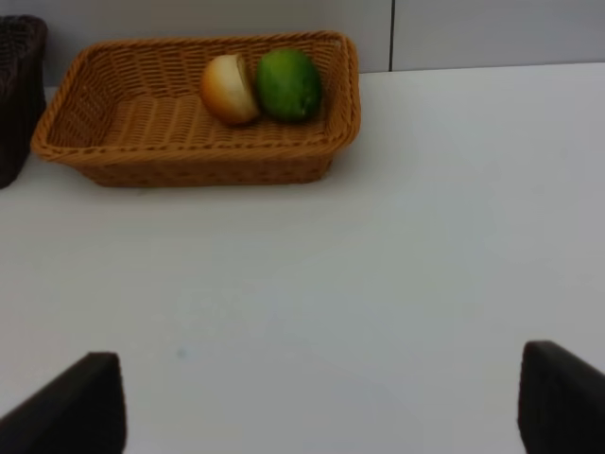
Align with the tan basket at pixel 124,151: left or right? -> left
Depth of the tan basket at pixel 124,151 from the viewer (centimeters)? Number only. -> 46.5
